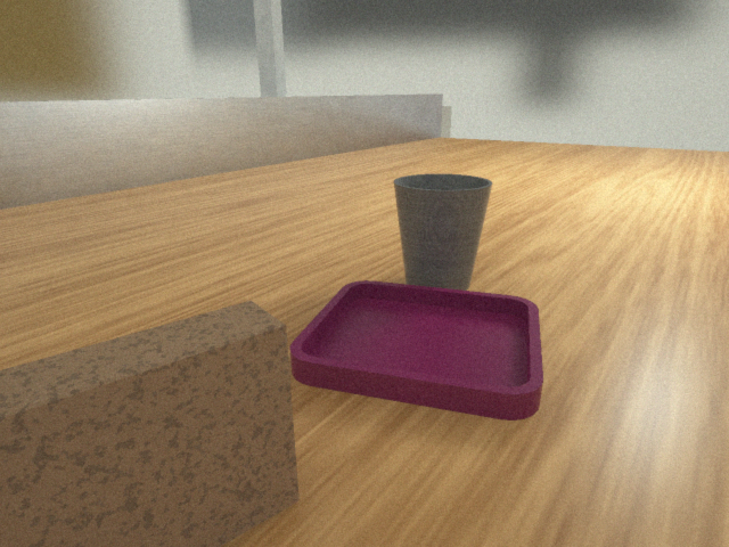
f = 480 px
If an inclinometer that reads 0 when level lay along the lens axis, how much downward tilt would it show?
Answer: 21 deg.
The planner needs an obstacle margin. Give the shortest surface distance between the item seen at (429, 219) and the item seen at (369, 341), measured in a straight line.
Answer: 1.7 centimeters.
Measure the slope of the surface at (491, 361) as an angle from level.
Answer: 0 deg.
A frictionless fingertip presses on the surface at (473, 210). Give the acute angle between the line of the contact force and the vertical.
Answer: 82 deg.
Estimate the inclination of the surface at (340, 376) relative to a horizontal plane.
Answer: 90 deg.
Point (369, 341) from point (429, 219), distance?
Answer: 10.1 centimeters.
